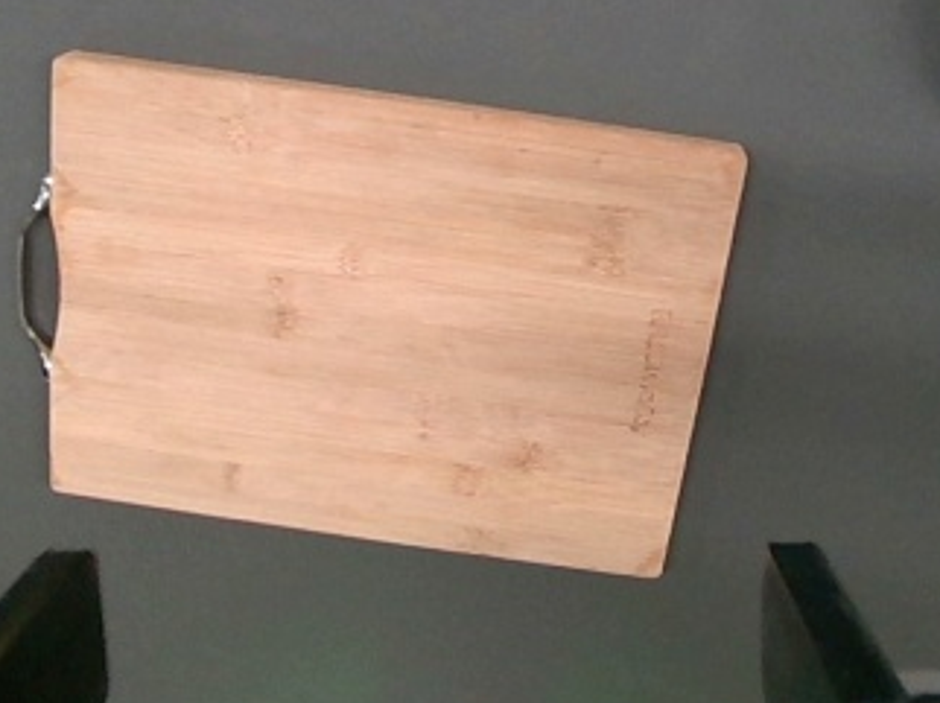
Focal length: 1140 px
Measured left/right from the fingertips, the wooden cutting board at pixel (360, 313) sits 0.06 meters left.
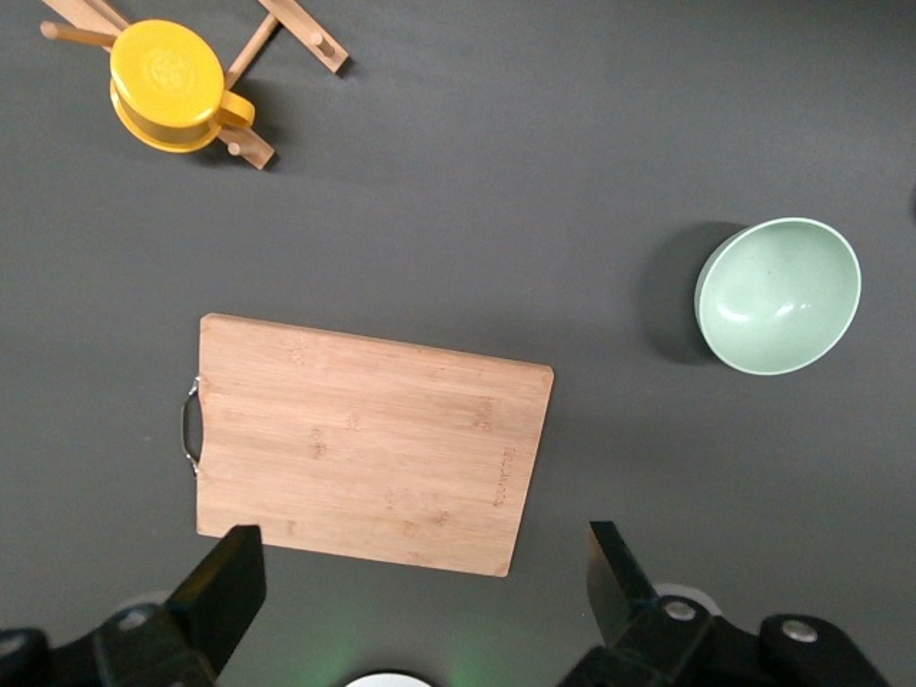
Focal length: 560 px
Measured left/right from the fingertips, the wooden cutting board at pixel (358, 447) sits 0.09 meters left.
